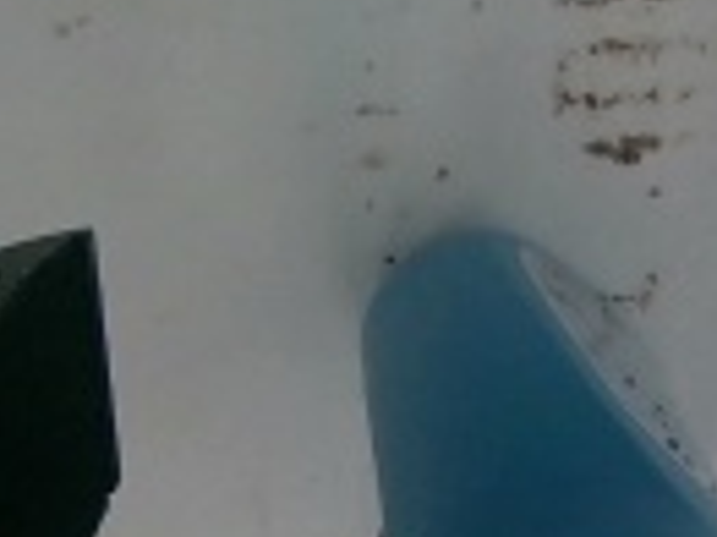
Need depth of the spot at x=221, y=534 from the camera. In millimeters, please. 273
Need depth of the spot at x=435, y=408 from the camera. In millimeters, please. 177
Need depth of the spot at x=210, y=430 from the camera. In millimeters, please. 267
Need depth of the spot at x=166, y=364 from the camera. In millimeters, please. 263
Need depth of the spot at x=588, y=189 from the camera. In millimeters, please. 256
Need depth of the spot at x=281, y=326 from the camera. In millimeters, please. 262
